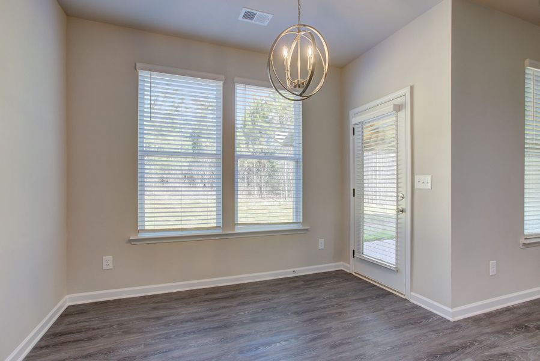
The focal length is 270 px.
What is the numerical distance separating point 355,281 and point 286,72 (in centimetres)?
263

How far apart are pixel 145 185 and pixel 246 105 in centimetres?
148

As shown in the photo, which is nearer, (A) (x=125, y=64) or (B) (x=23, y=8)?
(B) (x=23, y=8)

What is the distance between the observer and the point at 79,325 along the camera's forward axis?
2283mm

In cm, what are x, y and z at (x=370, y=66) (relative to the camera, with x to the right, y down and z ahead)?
(123, -140, 337)

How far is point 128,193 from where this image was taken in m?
2.88

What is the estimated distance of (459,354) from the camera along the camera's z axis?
1.90 metres

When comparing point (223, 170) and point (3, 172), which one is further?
point (223, 170)

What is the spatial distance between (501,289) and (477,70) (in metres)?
2.09

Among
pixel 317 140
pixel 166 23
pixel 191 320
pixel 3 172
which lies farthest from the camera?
pixel 317 140

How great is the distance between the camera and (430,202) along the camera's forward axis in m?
2.58

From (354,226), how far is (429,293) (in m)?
1.21

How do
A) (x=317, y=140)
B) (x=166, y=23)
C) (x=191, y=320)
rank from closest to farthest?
(x=191, y=320) < (x=166, y=23) < (x=317, y=140)

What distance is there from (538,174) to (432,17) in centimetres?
198

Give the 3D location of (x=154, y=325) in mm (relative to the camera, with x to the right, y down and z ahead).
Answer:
(-964, 1213, 2295)

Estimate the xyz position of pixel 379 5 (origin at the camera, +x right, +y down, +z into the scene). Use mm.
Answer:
(1015, -1617, 2535)

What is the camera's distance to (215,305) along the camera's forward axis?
2.67 meters

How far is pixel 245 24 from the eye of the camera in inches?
111

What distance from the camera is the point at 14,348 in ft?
5.90

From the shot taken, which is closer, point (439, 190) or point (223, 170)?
point (439, 190)

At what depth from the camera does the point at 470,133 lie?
248 cm

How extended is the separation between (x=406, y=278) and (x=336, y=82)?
8.69 ft

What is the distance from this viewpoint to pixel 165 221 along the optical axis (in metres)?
2.99
